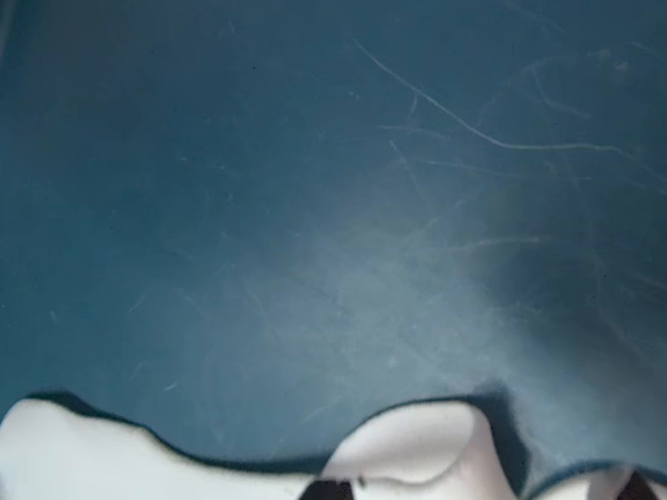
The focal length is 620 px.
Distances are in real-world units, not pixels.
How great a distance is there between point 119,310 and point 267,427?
0.169 ft

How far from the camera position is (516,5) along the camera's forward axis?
12.8 cm

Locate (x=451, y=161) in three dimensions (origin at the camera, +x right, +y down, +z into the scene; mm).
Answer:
(28, -19, 140)

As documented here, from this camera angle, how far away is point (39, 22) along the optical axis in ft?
0.60

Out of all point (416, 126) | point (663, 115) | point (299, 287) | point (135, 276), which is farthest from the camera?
point (135, 276)

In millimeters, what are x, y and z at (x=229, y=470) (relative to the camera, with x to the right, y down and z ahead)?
(-25, 54, 184)

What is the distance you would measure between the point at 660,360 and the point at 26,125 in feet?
0.58

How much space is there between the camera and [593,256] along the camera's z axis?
5.14 inches

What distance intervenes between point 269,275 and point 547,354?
72 mm

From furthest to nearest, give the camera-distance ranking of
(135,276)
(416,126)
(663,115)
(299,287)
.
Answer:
(135,276)
(299,287)
(416,126)
(663,115)

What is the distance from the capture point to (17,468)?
214 millimetres

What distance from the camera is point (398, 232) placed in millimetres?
149

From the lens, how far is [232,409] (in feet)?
0.59

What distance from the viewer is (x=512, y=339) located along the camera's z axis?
142 millimetres

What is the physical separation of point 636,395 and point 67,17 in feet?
0.56

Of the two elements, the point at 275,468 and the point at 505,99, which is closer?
the point at 505,99

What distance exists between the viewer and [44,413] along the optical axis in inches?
8.08

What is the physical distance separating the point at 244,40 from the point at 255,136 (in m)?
0.02

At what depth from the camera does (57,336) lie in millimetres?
200

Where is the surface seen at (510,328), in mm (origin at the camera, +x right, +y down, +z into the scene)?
(42, 17, 142)

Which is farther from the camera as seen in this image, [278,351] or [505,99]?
[278,351]

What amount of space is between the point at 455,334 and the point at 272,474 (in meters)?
0.06

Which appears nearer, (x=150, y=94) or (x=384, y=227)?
(x=384, y=227)
